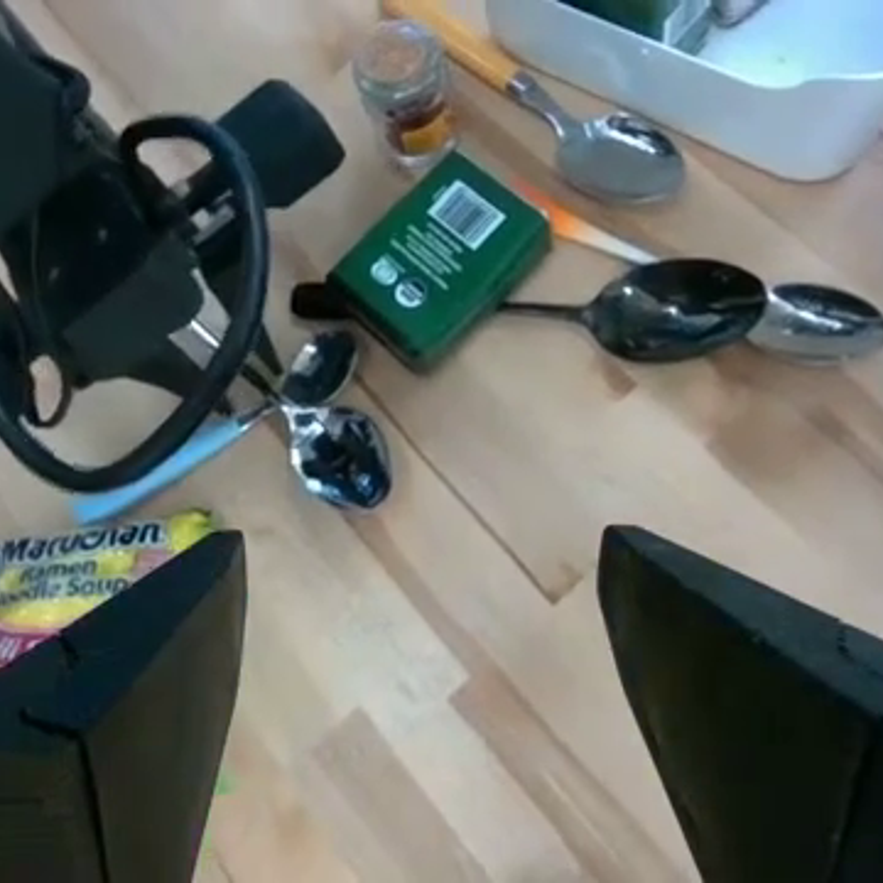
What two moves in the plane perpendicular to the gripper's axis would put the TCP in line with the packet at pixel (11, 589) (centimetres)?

Left by 16.4 cm and down by 12.8 cm.

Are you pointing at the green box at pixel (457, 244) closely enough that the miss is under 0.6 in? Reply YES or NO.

NO.

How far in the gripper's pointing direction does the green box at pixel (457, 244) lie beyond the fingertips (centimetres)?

~24.5 cm.

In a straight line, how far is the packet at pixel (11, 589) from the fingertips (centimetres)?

~29.1 cm.

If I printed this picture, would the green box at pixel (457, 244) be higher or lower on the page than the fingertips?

Higher.

